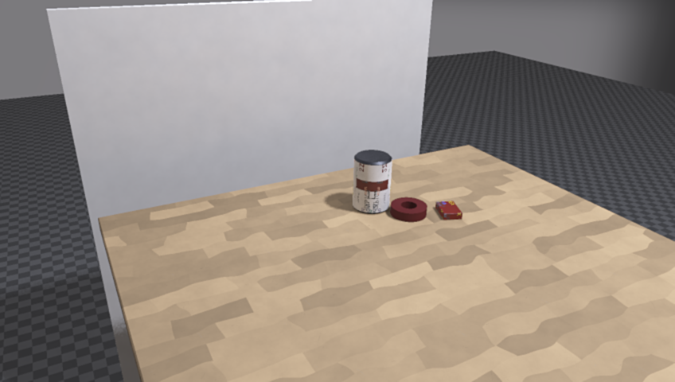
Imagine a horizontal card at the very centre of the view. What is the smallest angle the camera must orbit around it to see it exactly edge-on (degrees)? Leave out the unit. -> 25
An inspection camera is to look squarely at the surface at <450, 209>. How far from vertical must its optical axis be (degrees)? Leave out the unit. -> 1
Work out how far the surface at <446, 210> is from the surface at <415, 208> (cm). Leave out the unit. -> 6.3
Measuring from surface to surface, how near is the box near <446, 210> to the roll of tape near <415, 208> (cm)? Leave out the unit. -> 2.5
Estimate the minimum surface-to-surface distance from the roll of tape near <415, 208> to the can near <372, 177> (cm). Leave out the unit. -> 0.5
